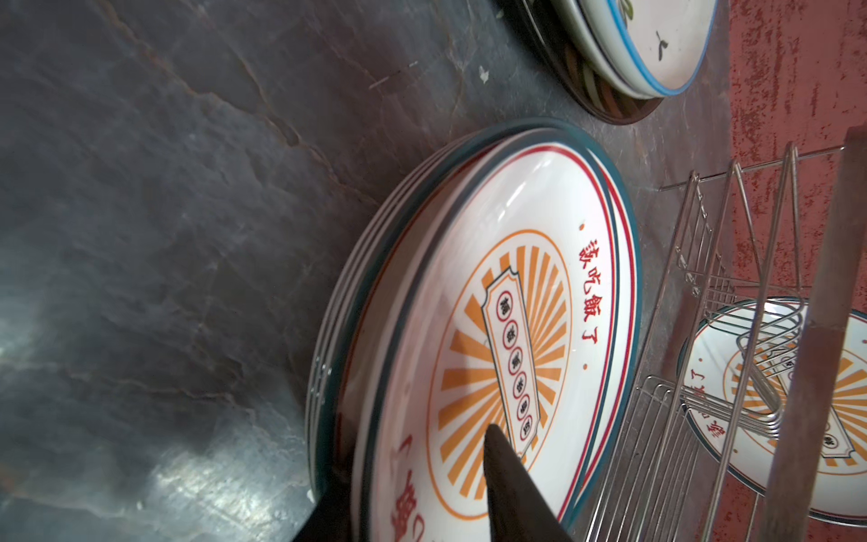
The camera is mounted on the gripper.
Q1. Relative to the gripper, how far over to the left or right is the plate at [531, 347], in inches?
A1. 2.0 in to the right

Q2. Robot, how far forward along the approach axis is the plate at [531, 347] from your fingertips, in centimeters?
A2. 5.4 cm

